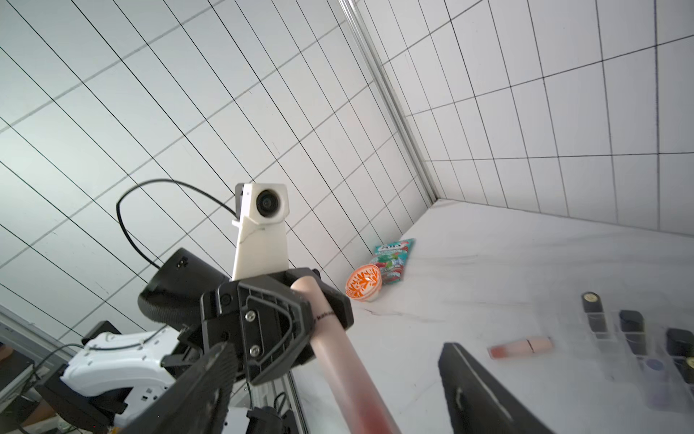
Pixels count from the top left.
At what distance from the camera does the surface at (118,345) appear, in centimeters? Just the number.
33.9
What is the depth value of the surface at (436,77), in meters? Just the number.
0.614
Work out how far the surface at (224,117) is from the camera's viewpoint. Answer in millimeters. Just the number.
606
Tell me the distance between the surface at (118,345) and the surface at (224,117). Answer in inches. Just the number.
18.9
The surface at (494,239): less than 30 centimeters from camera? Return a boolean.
false
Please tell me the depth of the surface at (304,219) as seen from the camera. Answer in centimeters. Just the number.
74.2
